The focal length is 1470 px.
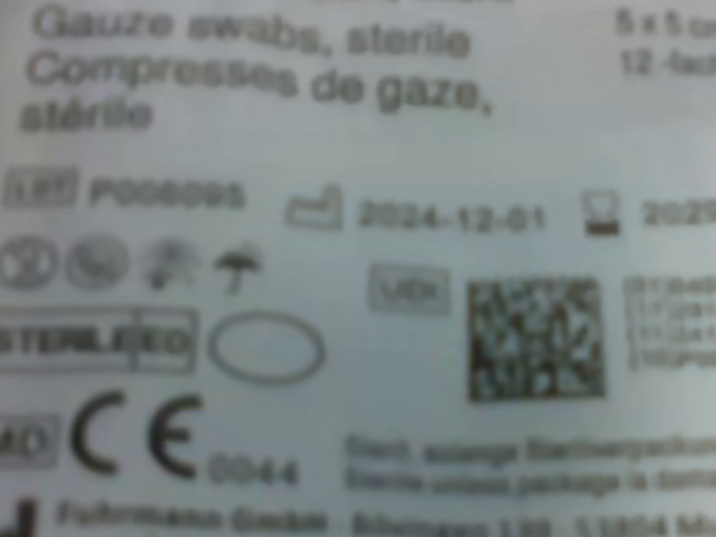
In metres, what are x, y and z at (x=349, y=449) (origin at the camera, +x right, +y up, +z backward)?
(-0.001, -0.010, -0.085)

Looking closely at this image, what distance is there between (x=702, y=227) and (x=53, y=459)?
42 mm

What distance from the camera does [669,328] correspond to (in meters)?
0.089

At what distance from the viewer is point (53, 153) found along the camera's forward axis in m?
0.093

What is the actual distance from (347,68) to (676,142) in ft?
0.072

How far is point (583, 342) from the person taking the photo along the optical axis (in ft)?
0.291

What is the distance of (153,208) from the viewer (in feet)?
0.300

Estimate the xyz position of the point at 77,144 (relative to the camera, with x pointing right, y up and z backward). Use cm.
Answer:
(-1.7, 0.8, -9.3)

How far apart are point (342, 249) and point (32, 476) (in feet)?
0.075

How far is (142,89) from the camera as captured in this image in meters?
0.095

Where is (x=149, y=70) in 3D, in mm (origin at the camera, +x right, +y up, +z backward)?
(-13, 13, -96)

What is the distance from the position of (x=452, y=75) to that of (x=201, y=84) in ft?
0.053

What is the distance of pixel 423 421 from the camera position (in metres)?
0.086

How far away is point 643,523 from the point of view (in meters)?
0.083

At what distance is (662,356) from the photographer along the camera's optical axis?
8.8cm

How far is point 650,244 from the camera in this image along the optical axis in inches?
3.62

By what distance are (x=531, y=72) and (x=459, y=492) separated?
0.030m
